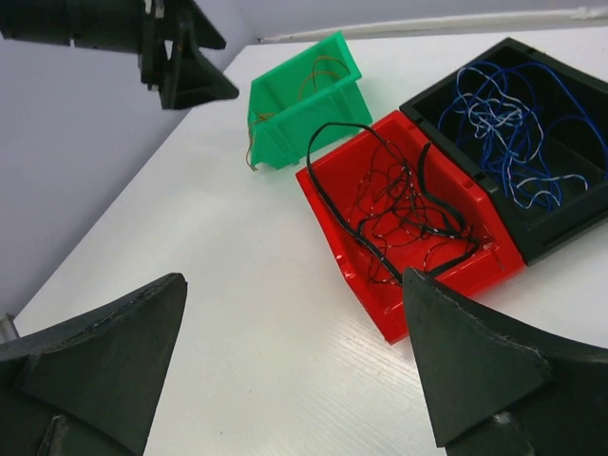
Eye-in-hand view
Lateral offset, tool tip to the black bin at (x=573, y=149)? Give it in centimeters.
Right by 24.6 centimetres
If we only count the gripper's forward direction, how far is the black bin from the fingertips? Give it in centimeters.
About 18.7 centimetres
